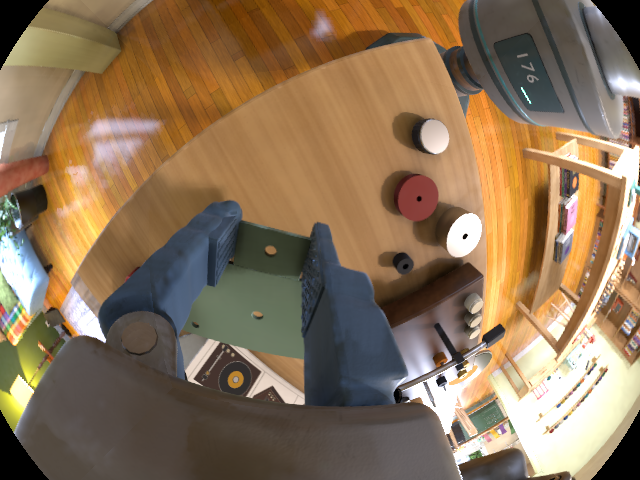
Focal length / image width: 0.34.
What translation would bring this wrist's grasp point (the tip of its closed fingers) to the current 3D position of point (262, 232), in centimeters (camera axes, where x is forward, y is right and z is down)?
(-2.1, -2.5, -0.6)

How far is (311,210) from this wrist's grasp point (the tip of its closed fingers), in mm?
61

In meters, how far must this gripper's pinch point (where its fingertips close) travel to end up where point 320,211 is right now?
0.062

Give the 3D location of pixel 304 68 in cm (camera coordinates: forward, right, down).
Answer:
(74.4, -6.7, -74.6)

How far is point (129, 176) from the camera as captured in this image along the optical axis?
0.849m

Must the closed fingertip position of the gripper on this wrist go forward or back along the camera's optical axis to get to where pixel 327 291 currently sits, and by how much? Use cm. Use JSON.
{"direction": "back", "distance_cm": 7.0}

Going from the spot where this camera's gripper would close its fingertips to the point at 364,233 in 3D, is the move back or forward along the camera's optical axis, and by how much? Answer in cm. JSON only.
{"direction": "forward", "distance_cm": 6.7}

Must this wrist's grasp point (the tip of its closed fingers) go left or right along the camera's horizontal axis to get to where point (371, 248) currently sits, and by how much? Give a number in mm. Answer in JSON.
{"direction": "right", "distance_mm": 61}

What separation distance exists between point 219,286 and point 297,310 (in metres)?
0.058

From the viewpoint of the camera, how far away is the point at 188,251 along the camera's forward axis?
7.2 centimetres

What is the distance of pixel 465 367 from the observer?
0.921 feet

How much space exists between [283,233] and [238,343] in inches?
4.40

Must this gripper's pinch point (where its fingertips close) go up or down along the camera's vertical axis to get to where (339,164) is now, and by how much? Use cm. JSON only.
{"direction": "up", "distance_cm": 6.8}

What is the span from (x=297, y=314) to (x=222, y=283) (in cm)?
5.8

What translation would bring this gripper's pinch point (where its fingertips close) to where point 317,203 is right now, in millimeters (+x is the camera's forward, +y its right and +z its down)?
(51, 6, -35)

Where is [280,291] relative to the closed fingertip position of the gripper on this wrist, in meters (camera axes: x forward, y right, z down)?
(-0.003, -0.018, 0.033)

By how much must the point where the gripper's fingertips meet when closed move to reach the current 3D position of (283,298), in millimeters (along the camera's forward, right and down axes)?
(0, -16, 38)

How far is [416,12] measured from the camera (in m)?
0.594

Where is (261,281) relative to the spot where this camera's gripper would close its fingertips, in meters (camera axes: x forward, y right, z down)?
(-0.007, -0.030, 0.025)

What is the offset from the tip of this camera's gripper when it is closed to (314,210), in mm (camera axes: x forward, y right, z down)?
(54, 4, -29)
